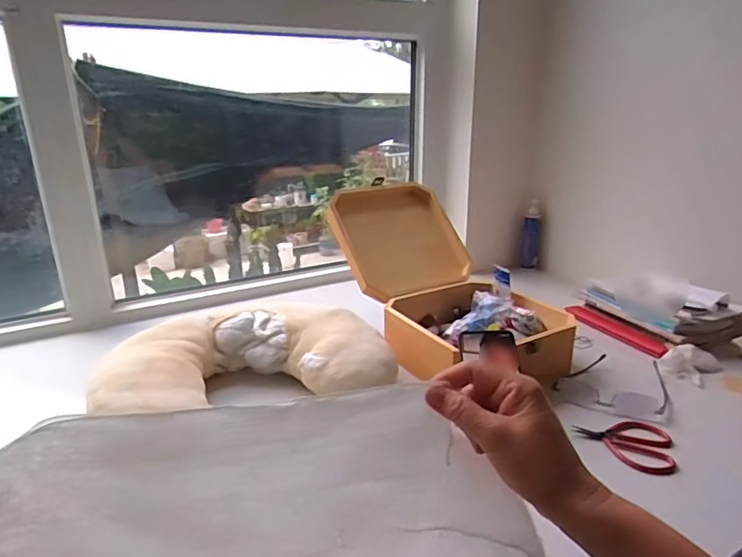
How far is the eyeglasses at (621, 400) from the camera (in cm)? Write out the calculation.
Edge pixels: (555, 385), (670, 405)
Real size ≈ 17.3 cm
Size in pixels = √((670 - 555)² + (405 - 385)²) = 117 px
Focal length ≈ 510 px
Depth = focal length × real size / size in pixels = 510 × 17.3 / 117 = 75.4 cm
